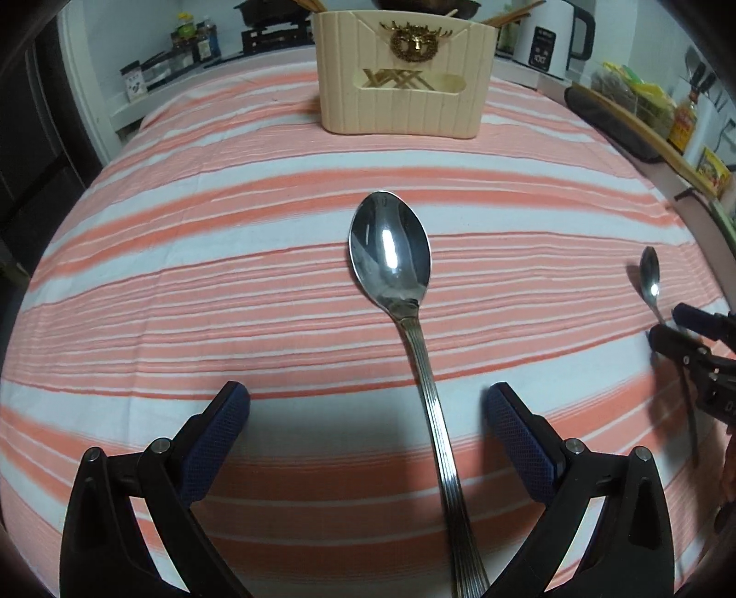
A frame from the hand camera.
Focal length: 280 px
Distance from camera: which is greater, point (196,329) or point (584,437)?
point (196,329)
Need the closer of point (355,190) and point (606,346) to the camera.
point (606,346)
distance point (448,351) and point (584,437)
Give it in inches. Digits only.
3.3
distance point (200,380) and point (196,329)
Give it in inches. Digits only.
1.1
Can you tell me which is farther away, point (448,351) or point (452,474)?
point (448,351)
What's the distance from my viewpoint to point (200,380) (inches)? Digits only.
4.5
